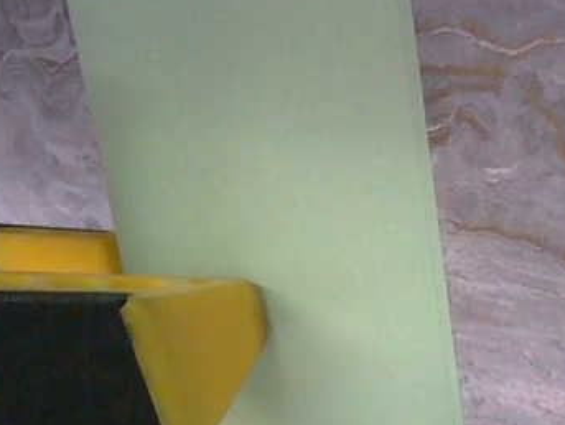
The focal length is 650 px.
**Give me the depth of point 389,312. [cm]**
13.7 centimeters

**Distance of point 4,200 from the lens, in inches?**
13.0 inches

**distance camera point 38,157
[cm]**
28.7 centimeters

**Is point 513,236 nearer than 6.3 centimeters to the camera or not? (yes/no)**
No

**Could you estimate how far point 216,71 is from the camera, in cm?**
14.9 centimeters

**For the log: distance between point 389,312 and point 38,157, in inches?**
7.8 inches

